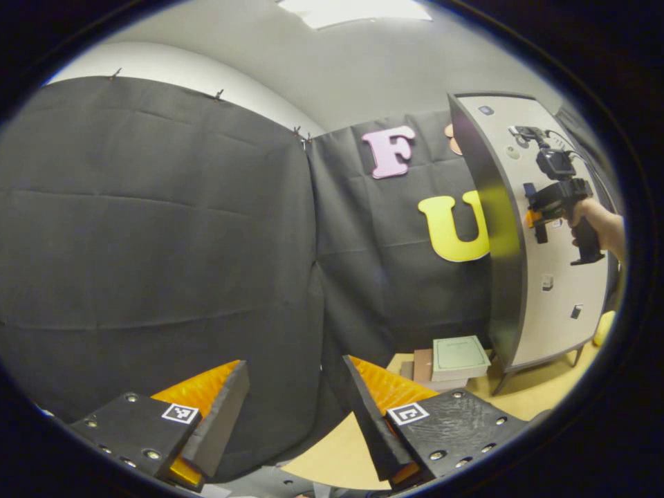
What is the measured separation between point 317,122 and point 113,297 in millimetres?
3314

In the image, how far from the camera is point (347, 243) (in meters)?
1.137

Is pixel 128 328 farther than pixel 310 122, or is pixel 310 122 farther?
pixel 310 122

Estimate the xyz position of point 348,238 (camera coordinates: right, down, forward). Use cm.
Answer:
(8.9, -5.8, 114.0)

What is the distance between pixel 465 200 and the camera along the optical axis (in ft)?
2.925

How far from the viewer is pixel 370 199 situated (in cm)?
112.8

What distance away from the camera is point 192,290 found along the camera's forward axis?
0.578 meters

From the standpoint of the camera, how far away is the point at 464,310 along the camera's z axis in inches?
32.62

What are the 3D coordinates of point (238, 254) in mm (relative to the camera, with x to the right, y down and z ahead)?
(-341, 25, 762)

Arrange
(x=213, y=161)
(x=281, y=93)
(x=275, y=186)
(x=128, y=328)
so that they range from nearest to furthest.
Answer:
(x=128, y=328)
(x=213, y=161)
(x=275, y=186)
(x=281, y=93)

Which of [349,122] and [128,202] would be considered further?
[349,122]

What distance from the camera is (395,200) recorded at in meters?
1.070

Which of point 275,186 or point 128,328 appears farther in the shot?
point 275,186

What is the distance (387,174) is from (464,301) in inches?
32.07

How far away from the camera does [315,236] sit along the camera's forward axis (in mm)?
1207

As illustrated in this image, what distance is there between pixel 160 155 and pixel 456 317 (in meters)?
1.397

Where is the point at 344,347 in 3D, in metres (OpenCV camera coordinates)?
(0.083, 0.589, 1.068)

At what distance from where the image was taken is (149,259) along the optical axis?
1.563ft

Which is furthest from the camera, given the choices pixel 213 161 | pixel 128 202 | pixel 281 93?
pixel 281 93

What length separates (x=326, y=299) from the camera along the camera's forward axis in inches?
44.76

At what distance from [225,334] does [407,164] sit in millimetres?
1223

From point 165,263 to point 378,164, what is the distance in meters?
1.143

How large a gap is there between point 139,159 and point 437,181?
127.2 centimetres
